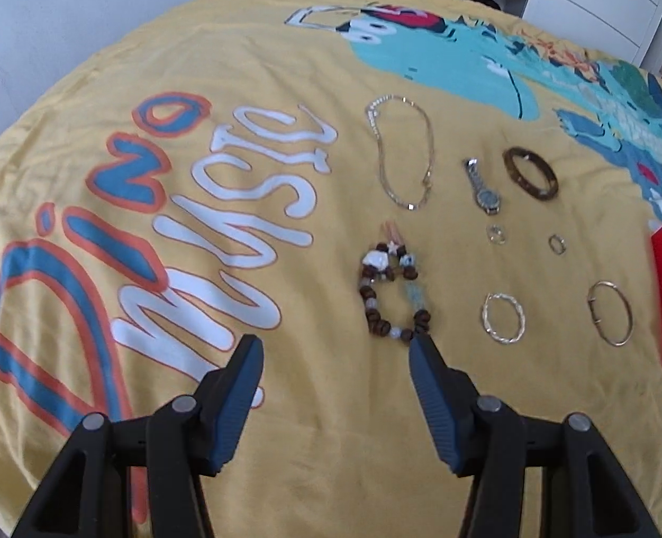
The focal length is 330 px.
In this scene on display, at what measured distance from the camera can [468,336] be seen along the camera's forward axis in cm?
20.5

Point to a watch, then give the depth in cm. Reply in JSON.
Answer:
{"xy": [482, 185], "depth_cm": 28.7}

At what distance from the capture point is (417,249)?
0.788 feet

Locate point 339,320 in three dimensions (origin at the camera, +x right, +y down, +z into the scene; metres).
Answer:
(0.006, 0.032, 0.202)

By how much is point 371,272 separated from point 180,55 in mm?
452

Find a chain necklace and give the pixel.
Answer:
(402, 152)

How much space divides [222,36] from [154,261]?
1.473 ft

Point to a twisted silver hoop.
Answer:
(502, 317)

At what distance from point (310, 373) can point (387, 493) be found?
3.30 inches

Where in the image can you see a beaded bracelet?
(392,292)

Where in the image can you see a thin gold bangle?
[609,312]

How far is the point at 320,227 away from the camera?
0.238m

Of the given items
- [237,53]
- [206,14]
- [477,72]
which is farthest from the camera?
[206,14]

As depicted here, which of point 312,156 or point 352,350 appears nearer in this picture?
point 352,350

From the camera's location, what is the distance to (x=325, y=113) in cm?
31.5

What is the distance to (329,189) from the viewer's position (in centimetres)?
25.9

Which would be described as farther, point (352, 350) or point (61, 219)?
point (61, 219)

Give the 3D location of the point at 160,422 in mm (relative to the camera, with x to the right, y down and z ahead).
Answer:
(-42, 38, 66)

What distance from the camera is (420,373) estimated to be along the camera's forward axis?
10.3 centimetres

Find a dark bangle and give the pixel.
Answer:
[529, 173]

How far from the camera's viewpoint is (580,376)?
0.191m

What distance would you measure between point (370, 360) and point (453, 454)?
124 mm

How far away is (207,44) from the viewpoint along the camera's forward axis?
1.332 feet
